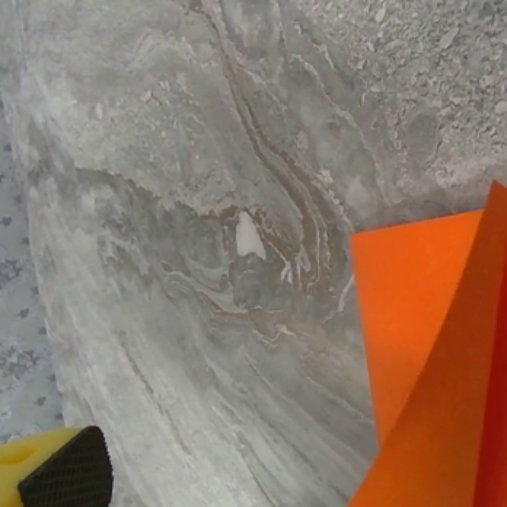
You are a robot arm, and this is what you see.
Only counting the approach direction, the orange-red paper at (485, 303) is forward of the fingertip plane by 1.9 cm.
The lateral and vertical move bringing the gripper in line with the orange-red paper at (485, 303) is 2.9 cm to the right and 1.6 cm up.
